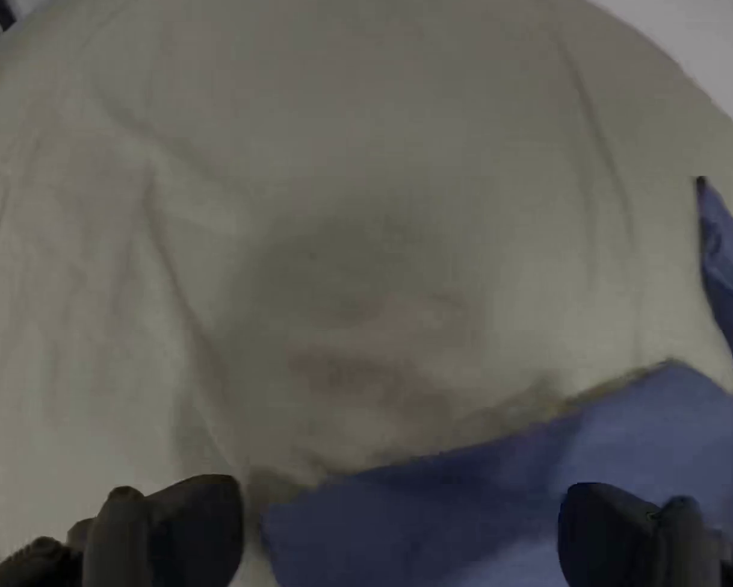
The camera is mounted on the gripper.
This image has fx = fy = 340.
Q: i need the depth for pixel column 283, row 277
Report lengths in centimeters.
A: I'd say 12.4 centimeters.
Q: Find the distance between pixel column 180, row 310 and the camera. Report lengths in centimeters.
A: 11.6 centimeters.
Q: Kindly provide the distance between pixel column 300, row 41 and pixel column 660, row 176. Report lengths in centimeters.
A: About 27.8 centimeters apart.
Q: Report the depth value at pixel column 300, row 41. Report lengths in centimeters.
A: The camera is 18.1 centimeters from pixel column 300, row 41.
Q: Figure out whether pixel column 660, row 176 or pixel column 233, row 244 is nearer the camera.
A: Going with pixel column 233, row 244.
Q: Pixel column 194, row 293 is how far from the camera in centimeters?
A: Approximately 11.9 centimeters.
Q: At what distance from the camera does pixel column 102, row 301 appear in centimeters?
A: About 11.3 centimeters from the camera.
